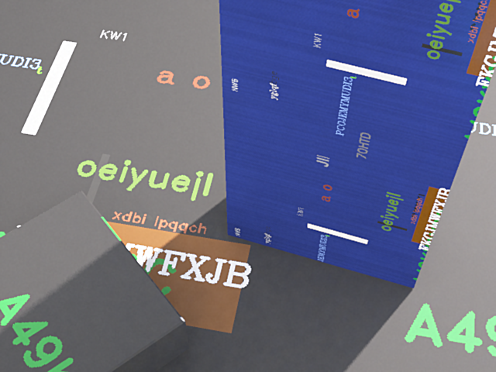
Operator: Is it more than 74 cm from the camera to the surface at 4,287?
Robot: no
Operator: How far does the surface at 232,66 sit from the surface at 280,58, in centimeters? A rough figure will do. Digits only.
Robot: 2
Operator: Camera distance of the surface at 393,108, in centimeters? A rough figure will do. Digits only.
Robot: 27
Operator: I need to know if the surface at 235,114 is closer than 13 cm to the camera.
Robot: no
